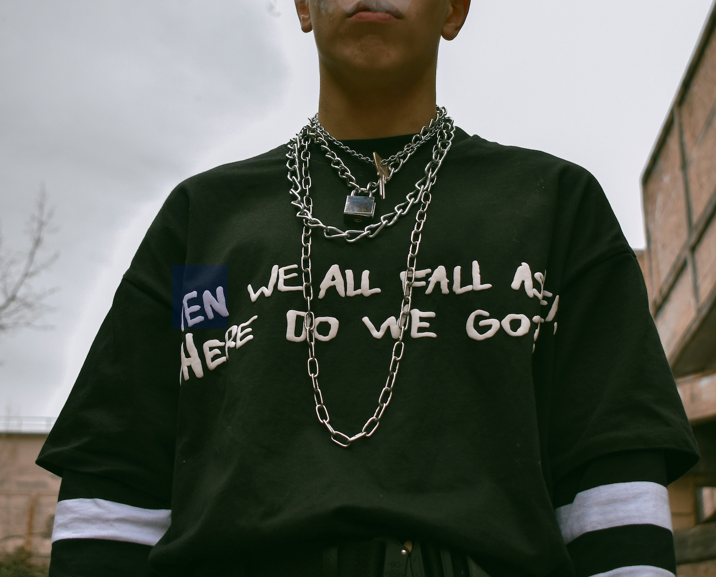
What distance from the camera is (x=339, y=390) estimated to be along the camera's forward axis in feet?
4.96

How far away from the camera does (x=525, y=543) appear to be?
133cm

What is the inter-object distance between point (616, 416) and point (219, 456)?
728 millimetres

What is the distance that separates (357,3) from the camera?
172cm

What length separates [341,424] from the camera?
1476 millimetres

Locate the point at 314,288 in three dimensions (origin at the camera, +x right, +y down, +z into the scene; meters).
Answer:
(-0.09, 0.00, 1.60)

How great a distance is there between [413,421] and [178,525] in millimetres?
478

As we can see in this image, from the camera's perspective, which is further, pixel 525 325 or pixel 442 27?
pixel 442 27

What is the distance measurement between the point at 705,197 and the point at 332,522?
1112 cm

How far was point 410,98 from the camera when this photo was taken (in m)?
1.87

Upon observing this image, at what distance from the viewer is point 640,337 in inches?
59.9

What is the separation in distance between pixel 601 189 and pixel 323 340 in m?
0.69

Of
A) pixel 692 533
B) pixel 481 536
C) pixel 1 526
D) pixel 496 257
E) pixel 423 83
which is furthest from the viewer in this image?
pixel 1 526

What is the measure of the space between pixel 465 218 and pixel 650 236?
14.5 metres

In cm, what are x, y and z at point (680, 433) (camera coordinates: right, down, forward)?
(57, 25, 142)

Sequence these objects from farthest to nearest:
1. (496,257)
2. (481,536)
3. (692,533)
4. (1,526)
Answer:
(1,526) → (692,533) → (496,257) → (481,536)

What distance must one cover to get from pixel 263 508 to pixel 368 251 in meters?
0.54

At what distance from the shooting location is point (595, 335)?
5.20ft

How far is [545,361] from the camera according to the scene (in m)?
1.58

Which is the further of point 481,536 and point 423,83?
point 423,83

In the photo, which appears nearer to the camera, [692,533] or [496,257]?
[496,257]

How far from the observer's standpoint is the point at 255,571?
1.38m

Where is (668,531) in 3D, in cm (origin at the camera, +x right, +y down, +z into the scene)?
(53, 42, 140)
